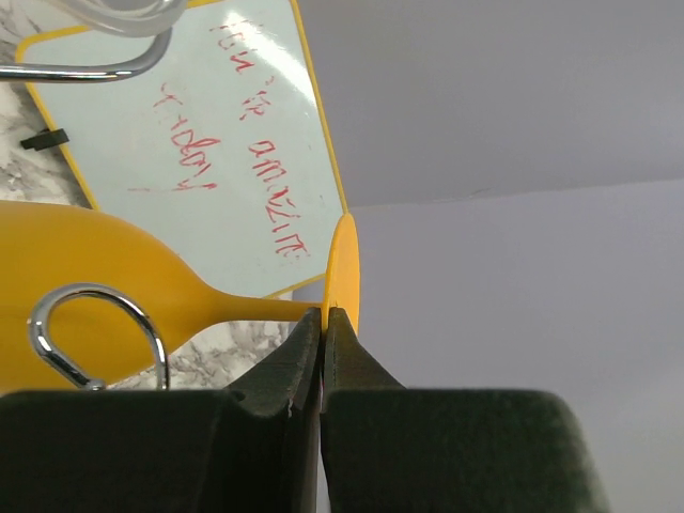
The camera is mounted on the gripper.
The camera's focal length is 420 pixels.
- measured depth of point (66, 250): 14.7 centimetres.
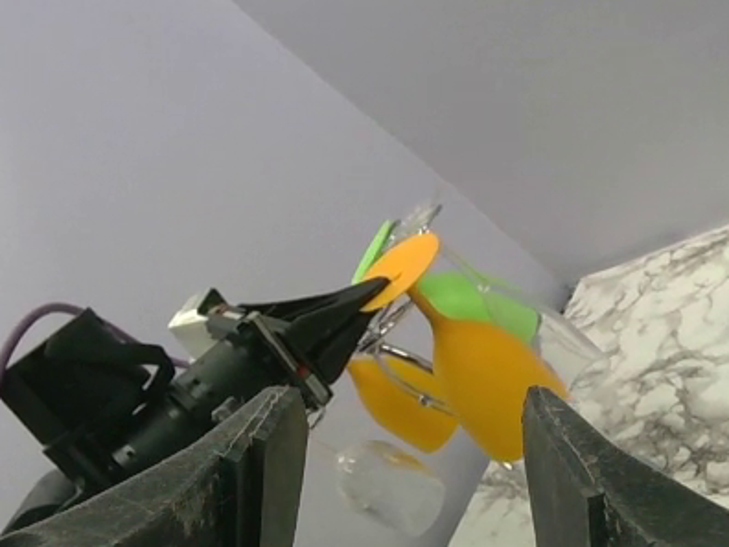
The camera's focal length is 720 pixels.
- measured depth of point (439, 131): 100.7 centimetres.
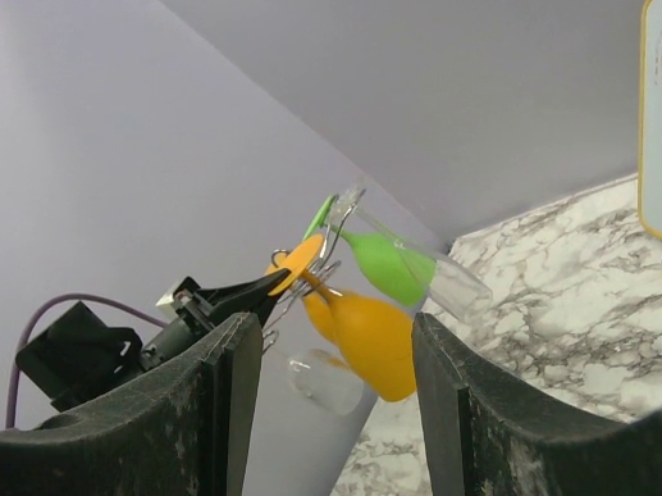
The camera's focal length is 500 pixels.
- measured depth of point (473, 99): 79.6 centimetres.
